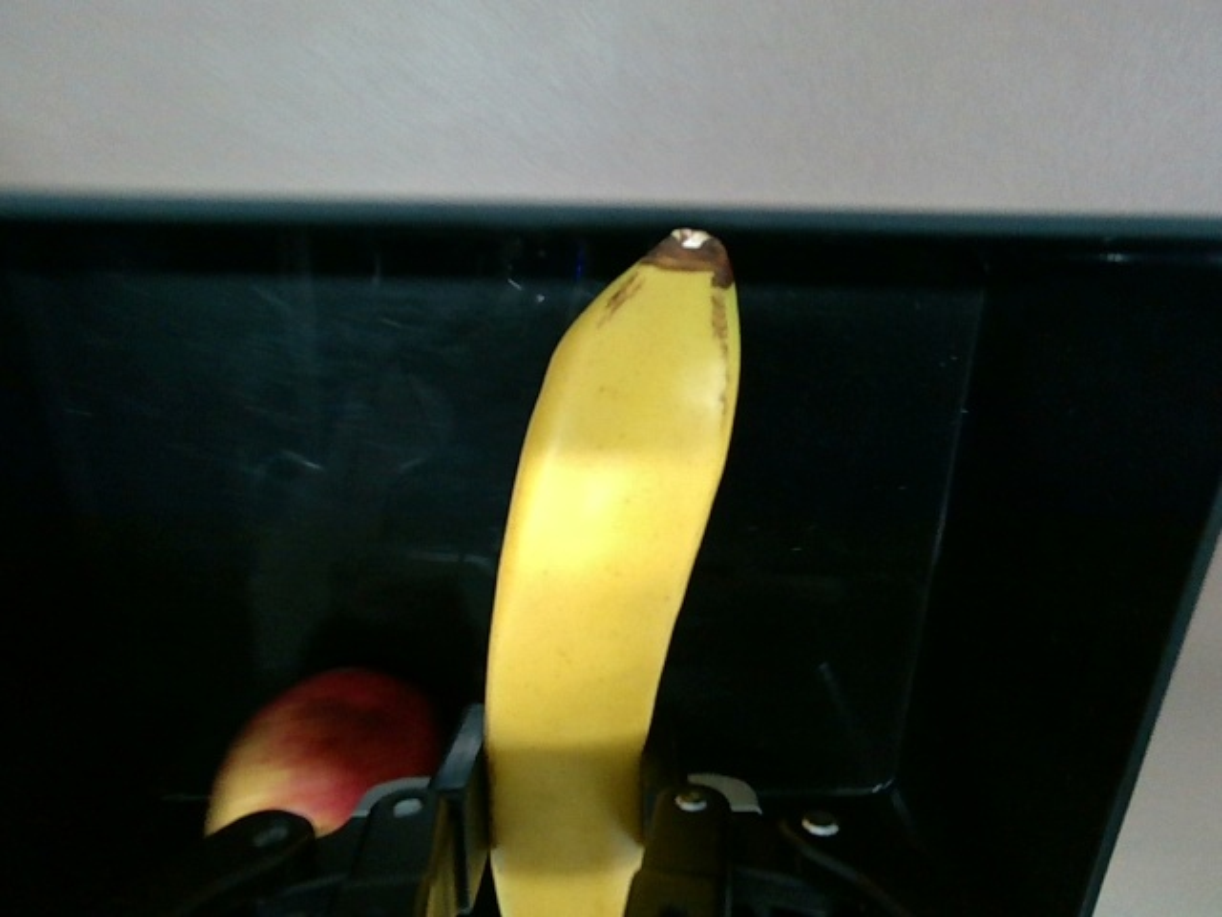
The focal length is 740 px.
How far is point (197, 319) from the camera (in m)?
0.230
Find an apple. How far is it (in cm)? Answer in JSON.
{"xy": [350, 730], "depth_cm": 23.3}
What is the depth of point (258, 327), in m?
0.232
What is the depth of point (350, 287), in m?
0.229
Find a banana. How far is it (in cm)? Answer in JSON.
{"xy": [625, 444], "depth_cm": 12.4}
